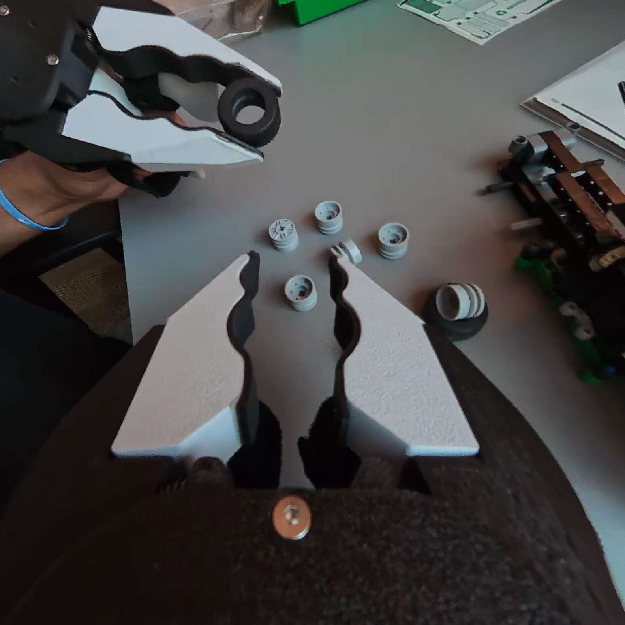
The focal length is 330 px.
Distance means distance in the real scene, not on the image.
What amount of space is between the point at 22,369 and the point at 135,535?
0.206m

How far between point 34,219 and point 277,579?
13.54 inches

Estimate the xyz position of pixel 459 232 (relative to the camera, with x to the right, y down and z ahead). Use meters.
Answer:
(0.091, -0.051, 0.206)

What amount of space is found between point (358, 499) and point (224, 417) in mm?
31

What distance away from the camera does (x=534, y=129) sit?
0.230 m

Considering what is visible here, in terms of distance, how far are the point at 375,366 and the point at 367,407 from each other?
13mm

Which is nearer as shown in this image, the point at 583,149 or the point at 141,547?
the point at 141,547

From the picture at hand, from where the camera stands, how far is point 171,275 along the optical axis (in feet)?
0.745

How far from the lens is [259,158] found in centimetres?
15.8

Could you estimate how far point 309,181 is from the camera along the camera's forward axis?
0.244m

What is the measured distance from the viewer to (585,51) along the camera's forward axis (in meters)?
0.253

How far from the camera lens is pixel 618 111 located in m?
0.217

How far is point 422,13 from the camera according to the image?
1.017 ft

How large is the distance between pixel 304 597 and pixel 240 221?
22.7 cm

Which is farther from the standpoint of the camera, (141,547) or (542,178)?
(542,178)

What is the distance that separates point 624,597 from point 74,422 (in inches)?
7.70

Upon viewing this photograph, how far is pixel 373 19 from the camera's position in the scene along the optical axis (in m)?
0.321

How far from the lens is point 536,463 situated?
0.064 metres

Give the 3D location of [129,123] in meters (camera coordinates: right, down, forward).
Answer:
(-0.092, -0.095, 0.153)

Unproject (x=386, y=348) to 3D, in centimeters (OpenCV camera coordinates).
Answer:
(1.9, 0.9, 8.8)
